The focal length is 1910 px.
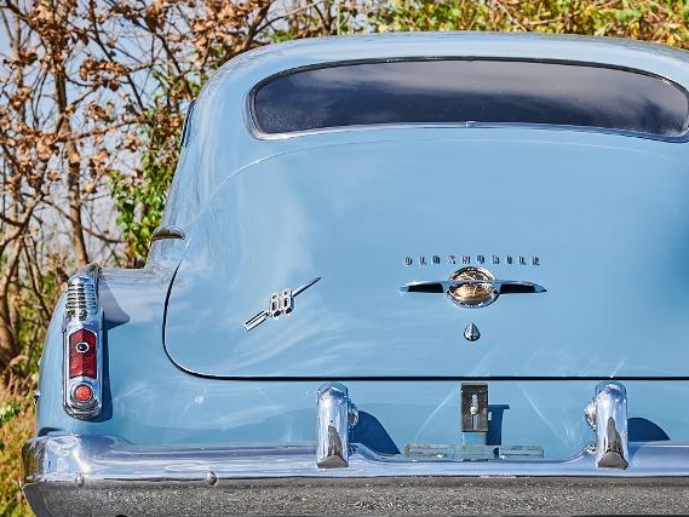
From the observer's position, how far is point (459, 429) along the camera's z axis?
5065 mm

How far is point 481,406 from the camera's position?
508 cm

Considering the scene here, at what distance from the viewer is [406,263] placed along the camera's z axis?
5321 mm

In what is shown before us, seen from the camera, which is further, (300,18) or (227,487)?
(300,18)

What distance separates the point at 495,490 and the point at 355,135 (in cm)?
137

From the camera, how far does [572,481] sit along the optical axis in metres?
4.87

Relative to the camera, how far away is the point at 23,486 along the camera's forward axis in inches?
209

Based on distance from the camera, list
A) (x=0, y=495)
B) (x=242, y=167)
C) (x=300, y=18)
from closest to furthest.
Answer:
(x=242, y=167) → (x=0, y=495) → (x=300, y=18)

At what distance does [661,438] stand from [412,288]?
0.80m

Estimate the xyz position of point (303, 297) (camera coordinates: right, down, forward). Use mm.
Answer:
(-113, 107, 5313)

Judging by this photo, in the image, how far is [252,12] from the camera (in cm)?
1588

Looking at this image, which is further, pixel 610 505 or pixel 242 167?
pixel 242 167

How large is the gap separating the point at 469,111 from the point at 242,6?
10.1 m

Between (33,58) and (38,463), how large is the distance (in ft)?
36.4

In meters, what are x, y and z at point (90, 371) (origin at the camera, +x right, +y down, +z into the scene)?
(-0.68, 0.30, 5.22)

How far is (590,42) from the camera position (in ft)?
20.9

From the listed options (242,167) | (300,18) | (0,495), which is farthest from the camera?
(300,18)

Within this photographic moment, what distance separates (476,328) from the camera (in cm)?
515

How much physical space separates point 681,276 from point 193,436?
1.42m

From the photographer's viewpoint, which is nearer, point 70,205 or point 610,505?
point 610,505

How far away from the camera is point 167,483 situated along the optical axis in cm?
501

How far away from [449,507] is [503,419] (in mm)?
317

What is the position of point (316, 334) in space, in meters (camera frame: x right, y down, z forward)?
(-0.08, 0.21, 5.24)
